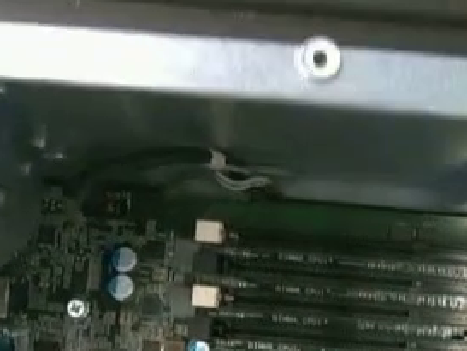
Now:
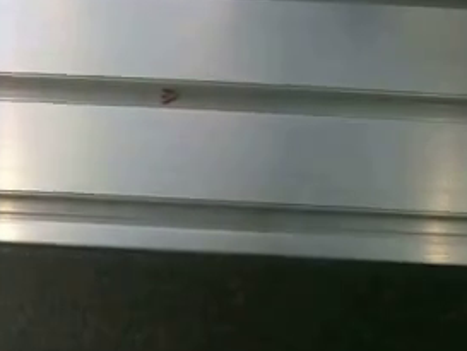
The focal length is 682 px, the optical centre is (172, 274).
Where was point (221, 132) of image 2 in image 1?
hidden
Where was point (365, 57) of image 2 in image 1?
out of view
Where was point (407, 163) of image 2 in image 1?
out of view
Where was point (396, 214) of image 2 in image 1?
out of view
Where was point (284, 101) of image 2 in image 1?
out of view
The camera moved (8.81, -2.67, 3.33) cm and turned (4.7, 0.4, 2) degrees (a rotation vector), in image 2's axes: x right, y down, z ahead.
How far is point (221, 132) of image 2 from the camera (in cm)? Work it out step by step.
Same point in image 1: hidden, so can't triangulate
Depth ≈ 22.9 cm
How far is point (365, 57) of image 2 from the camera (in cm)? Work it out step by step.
Same point in image 1: out of view, so can't triangulate
Depth ≈ 22.9 cm
